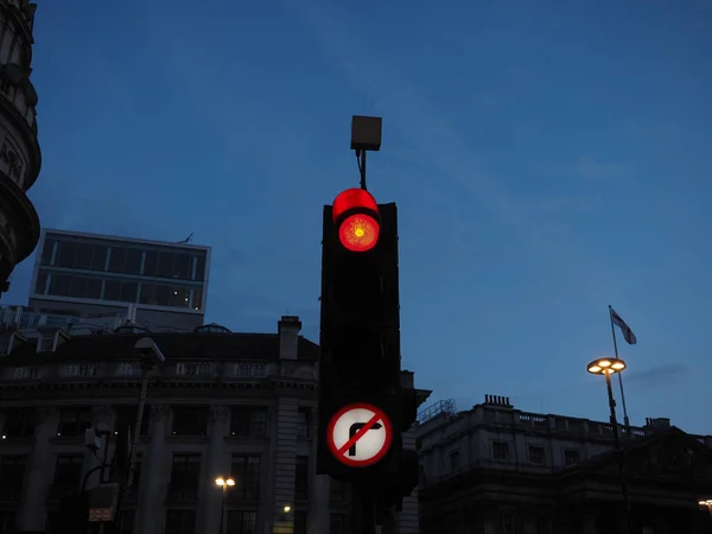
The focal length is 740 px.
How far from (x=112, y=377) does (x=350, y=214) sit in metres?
47.2

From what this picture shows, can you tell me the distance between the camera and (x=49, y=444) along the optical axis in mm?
48500

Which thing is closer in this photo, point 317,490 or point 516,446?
point 317,490

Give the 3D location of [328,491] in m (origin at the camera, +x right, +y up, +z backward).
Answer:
(-1.79, -14.46, -47.44)

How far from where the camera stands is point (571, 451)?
60.2m

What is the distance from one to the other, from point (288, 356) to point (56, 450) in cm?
1633

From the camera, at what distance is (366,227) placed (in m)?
5.20

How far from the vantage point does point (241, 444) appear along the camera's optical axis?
4800 centimetres

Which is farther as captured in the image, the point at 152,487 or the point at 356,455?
the point at 152,487

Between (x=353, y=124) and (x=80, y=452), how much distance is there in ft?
155

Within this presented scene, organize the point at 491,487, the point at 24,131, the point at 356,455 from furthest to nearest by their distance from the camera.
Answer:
the point at 491,487 > the point at 24,131 > the point at 356,455

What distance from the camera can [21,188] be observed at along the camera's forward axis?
47000 millimetres

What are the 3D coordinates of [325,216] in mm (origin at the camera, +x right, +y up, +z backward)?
(-233, 389, -5684)

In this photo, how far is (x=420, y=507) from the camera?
214 feet

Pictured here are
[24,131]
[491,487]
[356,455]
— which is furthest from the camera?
[491,487]

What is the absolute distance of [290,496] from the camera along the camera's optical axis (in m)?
46.2

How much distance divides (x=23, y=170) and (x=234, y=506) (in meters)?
25.0

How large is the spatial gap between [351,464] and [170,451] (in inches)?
1816

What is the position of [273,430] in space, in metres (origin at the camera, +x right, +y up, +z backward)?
(-5.38, -10.65, -48.12)

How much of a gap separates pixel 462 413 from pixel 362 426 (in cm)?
5784

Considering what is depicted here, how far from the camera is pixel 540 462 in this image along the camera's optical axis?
59.2 m

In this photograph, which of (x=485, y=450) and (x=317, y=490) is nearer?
(x=317, y=490)

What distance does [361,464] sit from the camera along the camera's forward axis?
4.70 metres
